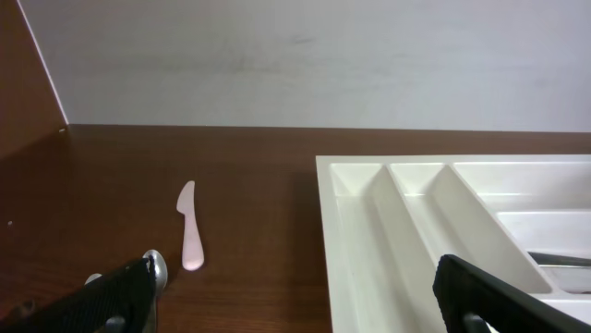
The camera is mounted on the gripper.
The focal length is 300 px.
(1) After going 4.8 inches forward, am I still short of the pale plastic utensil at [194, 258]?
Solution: Yep.
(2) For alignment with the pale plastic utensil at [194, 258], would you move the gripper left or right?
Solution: left
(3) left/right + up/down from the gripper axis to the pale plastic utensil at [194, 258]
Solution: Left: 4.1 inches and down: 5.8 inches.
